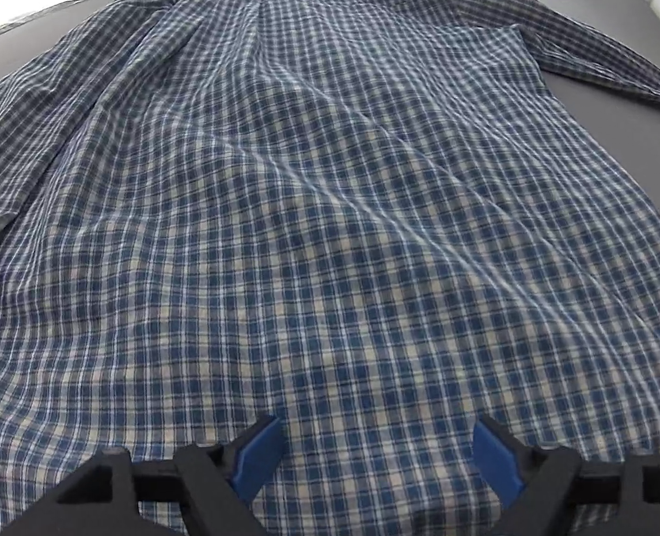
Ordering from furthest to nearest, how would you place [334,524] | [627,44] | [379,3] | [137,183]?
[627,44] → [379,3] → [137,183] → [334,524]

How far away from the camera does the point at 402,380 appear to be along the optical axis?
6.37 inches

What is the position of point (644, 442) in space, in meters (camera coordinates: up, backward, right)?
(-0.075, -0.140, 0.139)

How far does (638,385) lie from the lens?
0.159m

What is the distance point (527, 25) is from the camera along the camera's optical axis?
1.186 ft

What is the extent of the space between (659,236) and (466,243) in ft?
0.457

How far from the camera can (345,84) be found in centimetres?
26.7

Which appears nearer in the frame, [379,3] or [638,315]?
[638,315]

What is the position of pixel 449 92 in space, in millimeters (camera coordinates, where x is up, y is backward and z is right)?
(135, -296, 86)

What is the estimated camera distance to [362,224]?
19.1cm

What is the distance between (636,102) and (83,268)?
0.503 meters

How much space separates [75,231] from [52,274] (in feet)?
0.086

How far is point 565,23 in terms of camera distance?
0.349 meters

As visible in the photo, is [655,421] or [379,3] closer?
[655,421]

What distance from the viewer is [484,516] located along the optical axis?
0.418 feet

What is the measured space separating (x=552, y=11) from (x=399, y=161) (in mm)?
314

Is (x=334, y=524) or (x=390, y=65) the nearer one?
(x=334, y=524)

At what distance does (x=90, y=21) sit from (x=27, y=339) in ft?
0.968

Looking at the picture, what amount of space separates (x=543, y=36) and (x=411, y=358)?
38.8 centimetres

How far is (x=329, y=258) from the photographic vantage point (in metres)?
0.188

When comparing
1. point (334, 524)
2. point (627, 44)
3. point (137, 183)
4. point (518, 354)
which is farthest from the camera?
point (627, 44)

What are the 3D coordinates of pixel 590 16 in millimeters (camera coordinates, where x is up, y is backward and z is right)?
(432, -515, 401)

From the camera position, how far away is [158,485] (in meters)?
0.079
